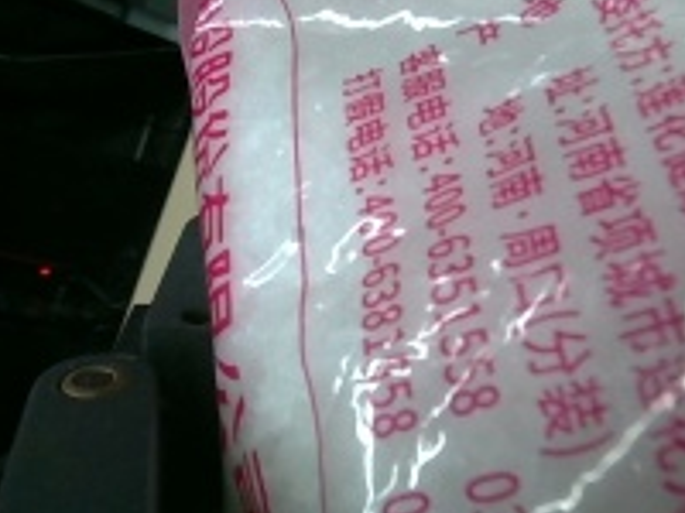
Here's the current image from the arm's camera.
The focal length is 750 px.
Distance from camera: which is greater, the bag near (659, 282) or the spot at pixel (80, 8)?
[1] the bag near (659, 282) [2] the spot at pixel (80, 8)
[2]
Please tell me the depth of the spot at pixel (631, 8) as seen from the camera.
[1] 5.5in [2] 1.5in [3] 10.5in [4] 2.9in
[4]
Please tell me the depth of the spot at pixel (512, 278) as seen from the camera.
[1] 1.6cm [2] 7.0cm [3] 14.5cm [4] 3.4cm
[2]
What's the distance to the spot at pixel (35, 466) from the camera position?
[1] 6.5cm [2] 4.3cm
[1]
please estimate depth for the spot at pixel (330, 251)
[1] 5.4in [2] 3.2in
[2]
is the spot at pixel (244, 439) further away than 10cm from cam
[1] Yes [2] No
[2]
